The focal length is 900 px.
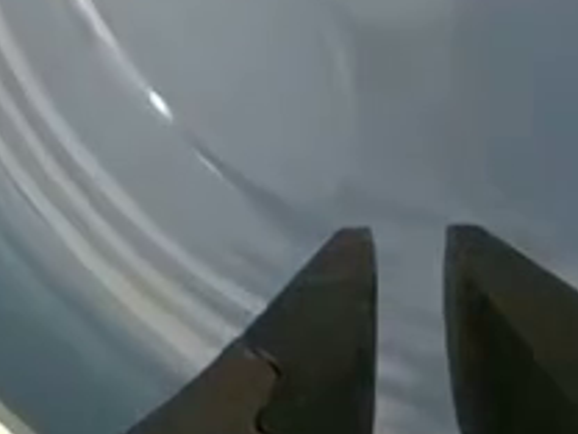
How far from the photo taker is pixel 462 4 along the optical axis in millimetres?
122

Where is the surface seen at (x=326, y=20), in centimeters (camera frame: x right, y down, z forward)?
(0.6, -2.9, 13.1)

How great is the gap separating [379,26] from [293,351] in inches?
2.64

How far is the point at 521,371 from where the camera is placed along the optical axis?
0.077 m

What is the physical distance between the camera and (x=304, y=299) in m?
0.085

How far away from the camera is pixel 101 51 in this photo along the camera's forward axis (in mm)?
147

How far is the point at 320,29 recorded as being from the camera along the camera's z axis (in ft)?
0.432

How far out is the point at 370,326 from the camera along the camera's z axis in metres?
0.086

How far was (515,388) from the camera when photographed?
0.079m

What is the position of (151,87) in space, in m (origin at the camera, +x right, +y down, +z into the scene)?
(-0.022, -0.021, 0.146)

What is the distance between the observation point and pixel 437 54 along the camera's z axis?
12.5 cm

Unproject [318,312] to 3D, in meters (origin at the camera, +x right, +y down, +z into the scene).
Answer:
(0.003, 0.008, 0.082)

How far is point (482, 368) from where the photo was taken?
3.50 inches
